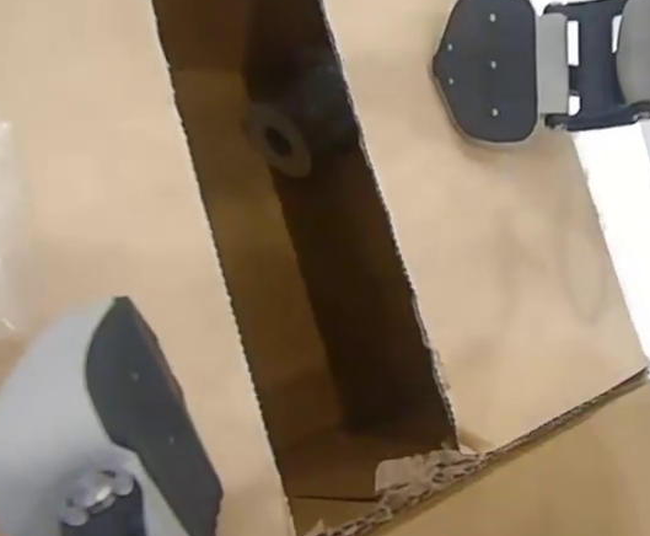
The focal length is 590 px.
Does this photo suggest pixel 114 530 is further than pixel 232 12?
No

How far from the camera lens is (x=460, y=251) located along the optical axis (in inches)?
8.22

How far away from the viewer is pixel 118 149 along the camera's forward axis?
0.157 meters

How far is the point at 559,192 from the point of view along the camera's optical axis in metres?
0.247

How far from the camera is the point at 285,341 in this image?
328 millimetres

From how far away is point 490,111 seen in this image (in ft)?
0.734

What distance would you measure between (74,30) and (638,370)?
9.43 inches

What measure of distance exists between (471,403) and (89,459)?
13.4 centimetres

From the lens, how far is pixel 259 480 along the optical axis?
0.149 m

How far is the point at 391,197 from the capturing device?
20.0cm

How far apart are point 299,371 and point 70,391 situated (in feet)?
0.784

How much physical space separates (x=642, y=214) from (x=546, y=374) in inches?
18.73

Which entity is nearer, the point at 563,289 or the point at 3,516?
the point at 3,516

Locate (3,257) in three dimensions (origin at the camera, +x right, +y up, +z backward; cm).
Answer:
(-6.7, 0.2, -13.4)

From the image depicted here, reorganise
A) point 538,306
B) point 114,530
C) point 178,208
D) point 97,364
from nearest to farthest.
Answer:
point 114,530 < point 97,364 < point 178,208 < point 538,306

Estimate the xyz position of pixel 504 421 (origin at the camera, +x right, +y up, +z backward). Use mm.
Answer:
(62, -53, -195)

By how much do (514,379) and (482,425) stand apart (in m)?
0.024

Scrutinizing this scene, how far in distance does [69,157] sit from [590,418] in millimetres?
193

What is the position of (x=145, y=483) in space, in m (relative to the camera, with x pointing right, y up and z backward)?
(-0.025, -0.031, -0.086)

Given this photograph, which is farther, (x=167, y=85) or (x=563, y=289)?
(x=563, y=289)

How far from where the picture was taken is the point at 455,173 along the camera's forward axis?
0.218 m

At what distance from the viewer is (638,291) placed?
55.7 cm

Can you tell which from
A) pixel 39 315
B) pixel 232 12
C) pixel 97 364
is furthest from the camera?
pixel 232 12
